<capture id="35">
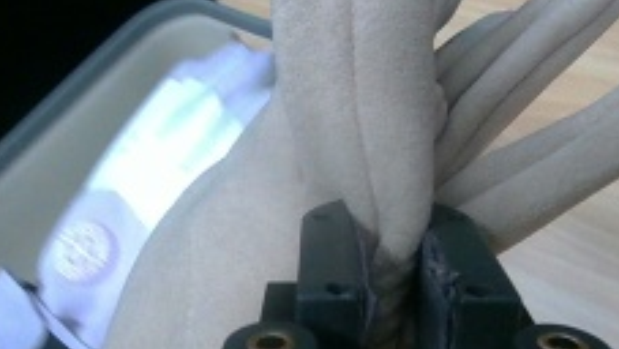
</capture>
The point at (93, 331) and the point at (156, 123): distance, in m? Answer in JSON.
{"value_m": 0.107}
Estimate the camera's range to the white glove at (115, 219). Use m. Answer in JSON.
{"value_m": 0.279}
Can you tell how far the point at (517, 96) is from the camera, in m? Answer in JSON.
{"value_m": 0.115}
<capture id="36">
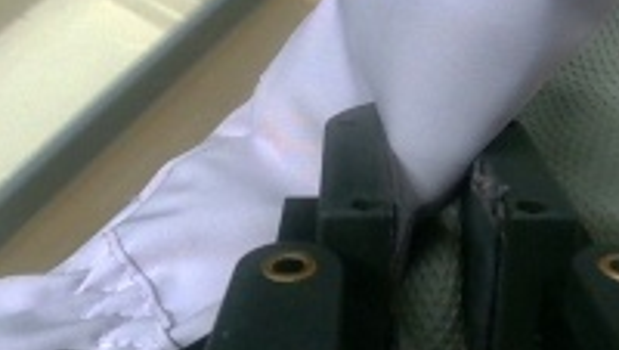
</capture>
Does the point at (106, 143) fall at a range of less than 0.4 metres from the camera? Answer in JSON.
{"value": true}
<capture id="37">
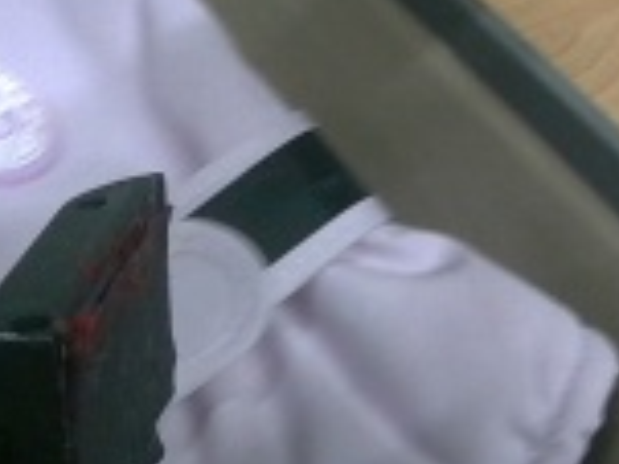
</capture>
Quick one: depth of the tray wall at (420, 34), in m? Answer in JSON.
{"value_m": 0.178}
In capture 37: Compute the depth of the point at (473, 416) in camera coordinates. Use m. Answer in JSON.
{"value_m": 0.140}
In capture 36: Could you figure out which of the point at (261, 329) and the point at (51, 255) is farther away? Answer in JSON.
{"value": "point at (51, 255)"}
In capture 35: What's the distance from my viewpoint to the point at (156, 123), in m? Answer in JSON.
{"value_m": 0.303}
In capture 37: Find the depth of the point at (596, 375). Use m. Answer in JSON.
{"value_m": 0.143}
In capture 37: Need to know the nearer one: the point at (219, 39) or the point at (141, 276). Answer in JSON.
{"value": "point at (141, 276)"}
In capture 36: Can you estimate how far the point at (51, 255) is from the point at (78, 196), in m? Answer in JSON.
{"value_m": 0.022}
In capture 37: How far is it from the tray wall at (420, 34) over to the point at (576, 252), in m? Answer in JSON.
{"value_m": 0.053}
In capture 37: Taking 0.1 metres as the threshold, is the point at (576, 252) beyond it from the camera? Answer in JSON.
{"value": true}
